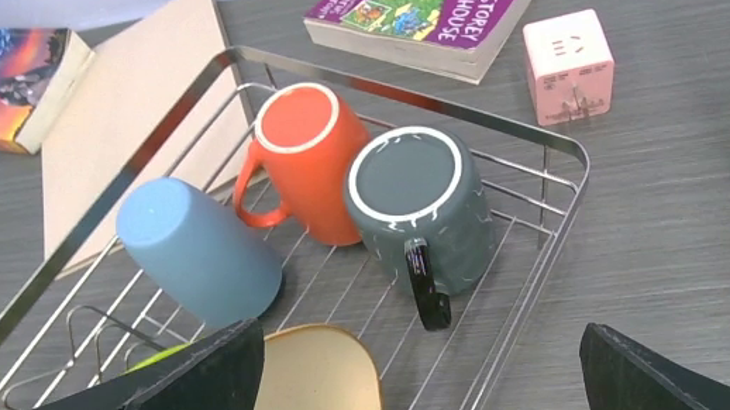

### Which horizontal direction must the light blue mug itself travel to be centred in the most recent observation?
right

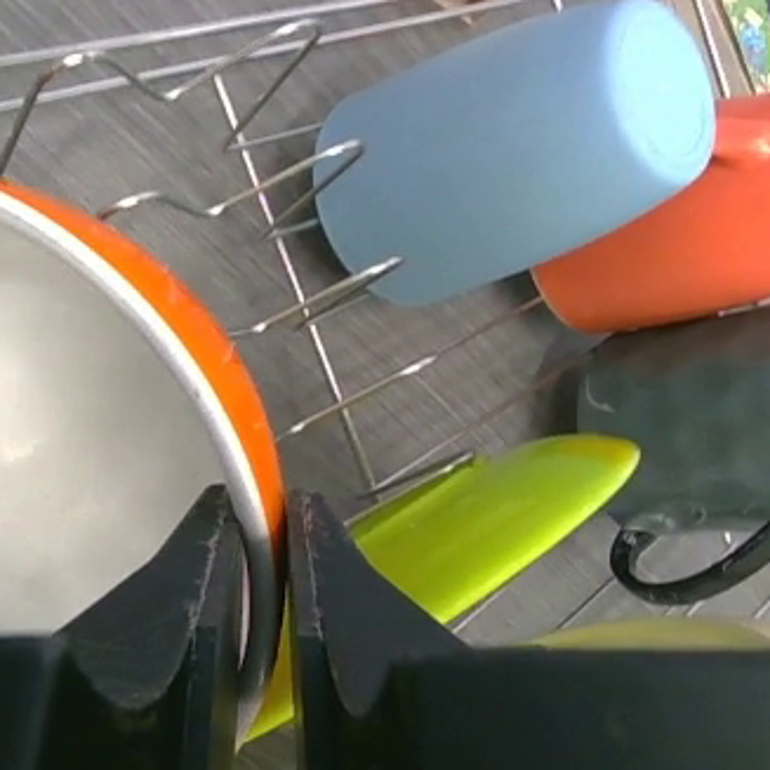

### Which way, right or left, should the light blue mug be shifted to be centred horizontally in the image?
left

